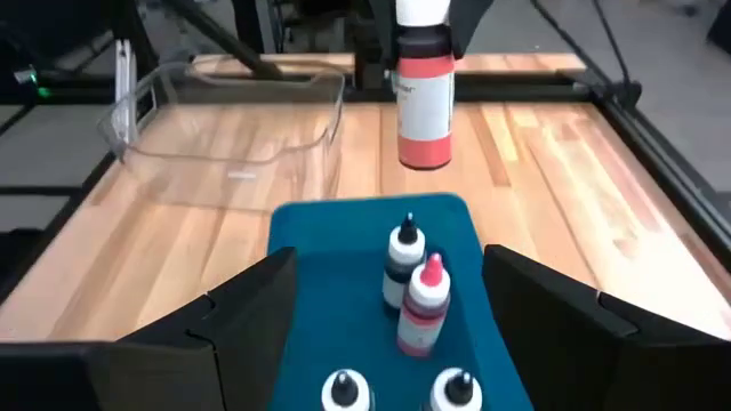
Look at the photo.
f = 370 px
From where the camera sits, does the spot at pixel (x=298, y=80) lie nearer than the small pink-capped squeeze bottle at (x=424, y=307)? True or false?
False
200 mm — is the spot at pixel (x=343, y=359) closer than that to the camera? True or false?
False
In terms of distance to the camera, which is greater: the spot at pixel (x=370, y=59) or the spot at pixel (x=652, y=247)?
The spot at pixel (x=370, y=59)
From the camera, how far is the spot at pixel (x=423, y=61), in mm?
179 mm
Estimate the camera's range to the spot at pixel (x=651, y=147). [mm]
495 mm
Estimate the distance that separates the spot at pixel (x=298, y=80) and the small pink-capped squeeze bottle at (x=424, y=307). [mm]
471 mm
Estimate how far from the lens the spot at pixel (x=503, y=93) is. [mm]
606 mm
